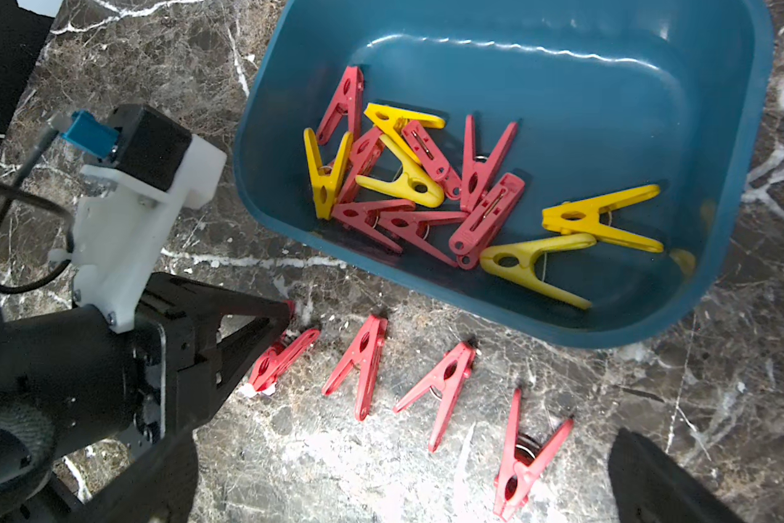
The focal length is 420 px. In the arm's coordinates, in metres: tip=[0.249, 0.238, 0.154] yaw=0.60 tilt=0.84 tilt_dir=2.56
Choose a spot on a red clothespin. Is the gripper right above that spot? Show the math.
Red clothespin: pixel (527, 459)
Spot straight below the gripper: (508, 391)
Offset right in the image ≈ 0.008 m
Offset up in the image ≈ -0.029 m
Image right, in the arm's axes = (cos(yaw), sin(yaw)) = (cos(0.60), sin(0.60)) = (0.825, 0.565)
Image up, in the arm's axes = (-sin(yaw), cos(yaw)) = (-0.565, 0.825)
Move = offset right × image right + offset up × image up = 0.008 × (0.825, 0.565) + (-0.029) × (-0.565, 0.825) = (0.023, -0.019) m
Target = tip + move = (0.249, 0.238) + (0.023, -0.019) = (0.272, 0.219) m
Distance to move = √(0.023² + (-0.019)²) = 0.030 m
Lined up (within 0.02 m)? 0.030 ≥ 0.02, so no
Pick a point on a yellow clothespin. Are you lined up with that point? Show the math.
Yellow clothespin: pixel (523, 251)
Spot straight below the gripper: (508, 391)
Offset right in the image ≈ 0.015 m
Offset up in the image ≈ 0.066 m
Image right, in the arm's axes = (cos(yaw), sin(yaw)) = (cos(0.60), sin(0.60)) = (0.825, 0.565)
Image up, in the arm's axes = (-sin(yaw), cos(yaw)) = (-0.565, 0.825)
Move = offset right × image right + offset up × image up = 0.015 × (0.825, 0.565) + 0.066 × (-0.565, 0.825) = (-0.025, 0.063) m
Target = tip + move = (0.249, 0.238) + (-0.025, 0.063) = (0.224, 0.301) m
Distance to move = √((-0.025)² + 0.063²) = 0.068 m
Lined up (within 0.02 m)? 0.068 ≥ 0.02, so no
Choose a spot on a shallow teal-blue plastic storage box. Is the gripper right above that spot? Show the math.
Shallow teal-blue plastic storage box: pixel (609, 43)
Spot straight below the gripper: (508, 391)
Offset right in the image ≈ 0.070 m
Offset up in the image ≈ 0.173 m
Image right, in the arm's axes = (cos(yaw), sin(yaw)) = (cos(0.60), sin(0.60)) = (0.825, 0.565)
Image up, in the arm's axes = (-sin(yaw), cos(yaw)) = (-0.565, 0.825)
Move = offset right × image right + offset up × image up = 0.070 × (0.825, 0.565) + 0.173 × (-0.565, 0.825) = (-0.040, 0.182) m
Target = tip + move = (0.249, 0.238) + (-0.040, 0.182) = (0.209, 0.420) m
Distance to move = √((-0.040)² + 0.182²) = 0.186 m
Lined up (within 0.02 m)? 0.186 ≥ 0.02, so no
